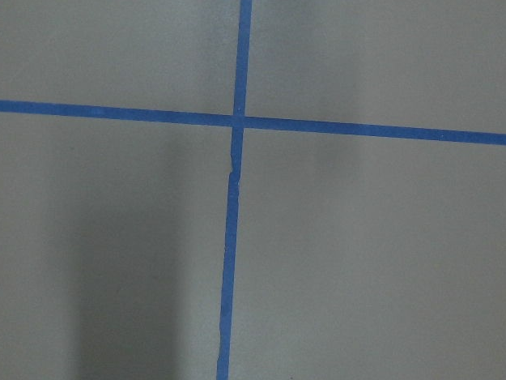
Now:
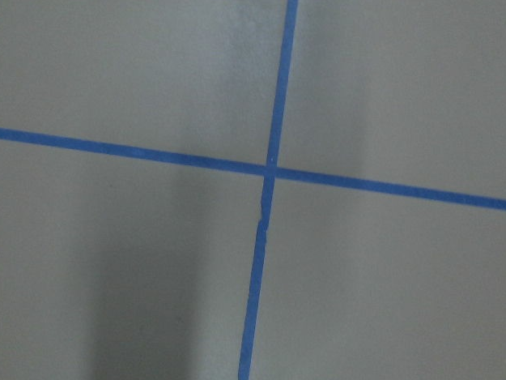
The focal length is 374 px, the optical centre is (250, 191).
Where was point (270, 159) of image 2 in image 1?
[237, 108]
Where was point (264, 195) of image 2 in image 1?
[233, 147]
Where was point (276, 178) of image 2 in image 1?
[245, 128]
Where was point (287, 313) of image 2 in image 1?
[265, 264]
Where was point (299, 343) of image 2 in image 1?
[278, 293]
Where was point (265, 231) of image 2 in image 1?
[237, 183]
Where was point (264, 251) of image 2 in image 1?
[237, 204]
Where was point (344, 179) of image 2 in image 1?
[315, 124]
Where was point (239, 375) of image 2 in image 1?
[221, 328]
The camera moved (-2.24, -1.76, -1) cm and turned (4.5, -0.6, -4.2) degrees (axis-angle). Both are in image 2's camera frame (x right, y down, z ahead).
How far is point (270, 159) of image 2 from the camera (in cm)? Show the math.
In image 1: (237, 108)
Lens distortion: small
Corrected for the turn = (237, 108) rotated by (-4.5, 0.6, 4.2) degrees = (246, 138)
Disparity in x = 246 − 270 = -24 px
Pixels from centre = 246 − 250 = -4 px
Depth = (focal length × move right − pixels from centre × move ahead) ÷ disparity = (374 × (-2.24) − (-4) × (-1)) ÷ (-24) = (-837.76 − 4) ÷ (-24) = -841.76 ÷ (-24) = 35.1 cm
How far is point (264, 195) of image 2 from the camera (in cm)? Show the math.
In image 1: (233, 147)
Lens distortion: small
Corrected for the turn = (233, 147) rotated by (-4.5, 0.6, 4.2) degrees = (239, 176)
Disparity in x = 239 − 264 = -25 px
Pixels from centre = 239 − 250 = -11 px
Depth = (focal length × move right − pixels from centre × move ahead) ÷ disparity = (374 × (-2.24) − (-11) × (-1)) ÷ (-25) = (-837.76 − 11) ÷ (-25) = -848.76 ÷ (-25) = 34.0 cm
